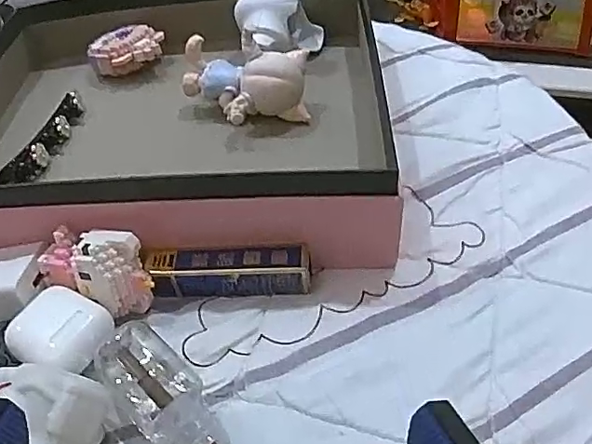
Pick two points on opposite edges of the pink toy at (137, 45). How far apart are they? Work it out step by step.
Real span ~ 5.9 cm
Opposite edges: (91, 64), (164, 35)
Span in the image = sqrt((164 - 91)**2 + (64 - 35)**2) = 79 px
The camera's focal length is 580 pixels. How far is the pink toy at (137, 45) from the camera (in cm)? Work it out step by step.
Distance from the camera = focal length * real span / span in the image = 580 * 5.9 / 79 = 43.3 cm
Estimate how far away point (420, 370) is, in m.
0.23
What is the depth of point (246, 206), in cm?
25.4
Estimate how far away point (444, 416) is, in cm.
10.3
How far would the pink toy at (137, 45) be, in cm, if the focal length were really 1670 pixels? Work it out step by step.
Distance from the camera = focal length * real span / span in the image = 1670 * 5.9 / 79 = 124.7 cm
